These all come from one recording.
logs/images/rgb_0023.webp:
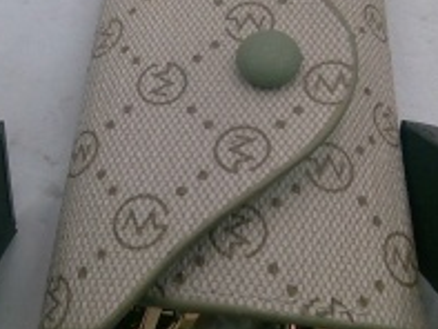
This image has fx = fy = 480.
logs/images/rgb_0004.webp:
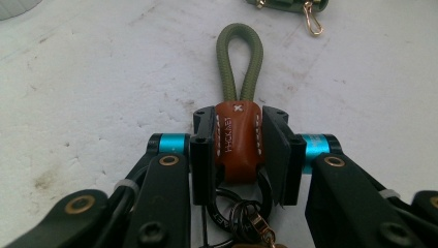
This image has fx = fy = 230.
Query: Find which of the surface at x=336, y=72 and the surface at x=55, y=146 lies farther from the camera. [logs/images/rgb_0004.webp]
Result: the surface at x=336, y=72
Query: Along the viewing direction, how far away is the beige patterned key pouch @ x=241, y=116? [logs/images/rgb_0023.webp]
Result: about 3.0 inches
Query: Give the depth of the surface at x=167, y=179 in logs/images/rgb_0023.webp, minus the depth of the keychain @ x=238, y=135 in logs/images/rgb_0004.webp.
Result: -0.8 inches
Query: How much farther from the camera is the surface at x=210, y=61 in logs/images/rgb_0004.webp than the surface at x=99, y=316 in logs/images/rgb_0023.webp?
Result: 2.9 inches
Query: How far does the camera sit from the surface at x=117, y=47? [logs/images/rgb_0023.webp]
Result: about 3.4 inches
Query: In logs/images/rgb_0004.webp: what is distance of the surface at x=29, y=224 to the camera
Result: about 3.7 inches
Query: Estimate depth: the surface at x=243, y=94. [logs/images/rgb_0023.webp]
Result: about 3.1 inches
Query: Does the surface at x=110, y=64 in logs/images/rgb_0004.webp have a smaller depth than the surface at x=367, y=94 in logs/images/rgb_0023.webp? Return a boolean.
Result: false
